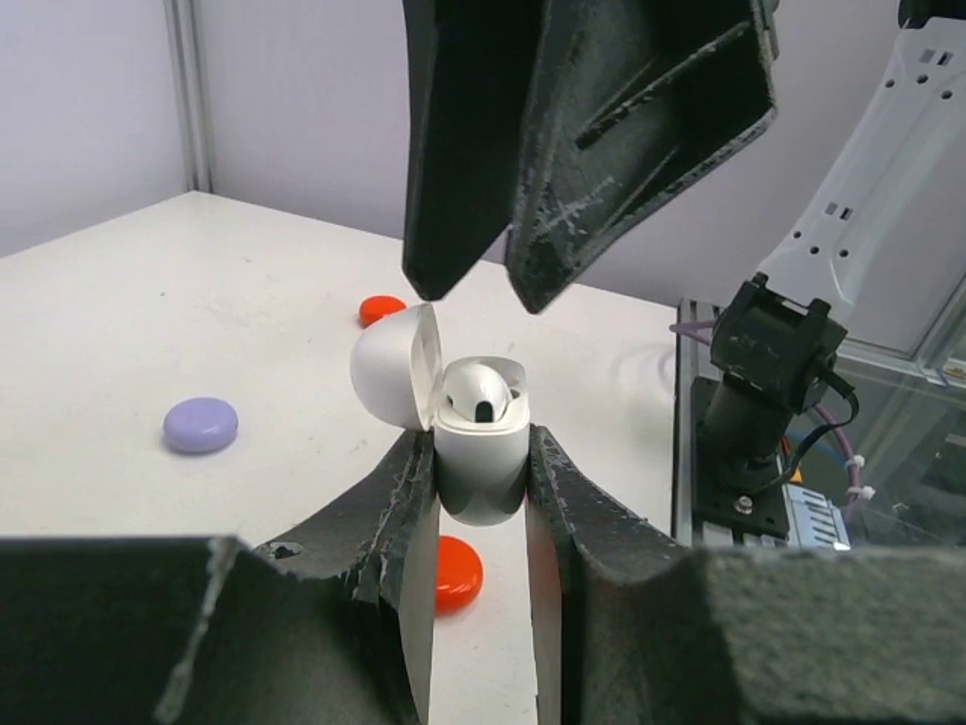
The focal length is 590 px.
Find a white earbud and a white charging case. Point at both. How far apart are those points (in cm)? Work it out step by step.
White earbud: pixel (477, 391), depth ≈ 12.3 cm
White charging case: pixel (397, 370), depth ≈ 11.8 cm
Gap in the image plane ≈ 1.7 cm
Depth gap = 12.3 - 11.8 = 0.5 cm
Total distance = √(gap in the image plane² + depth gap²) = √(1.7² + 0.5²) = 1.8 cm
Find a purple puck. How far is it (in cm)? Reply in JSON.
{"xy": [199, 423], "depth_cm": 41.9}
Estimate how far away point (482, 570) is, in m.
0.35
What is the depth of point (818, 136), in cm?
65.2
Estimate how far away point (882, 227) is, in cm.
39.5
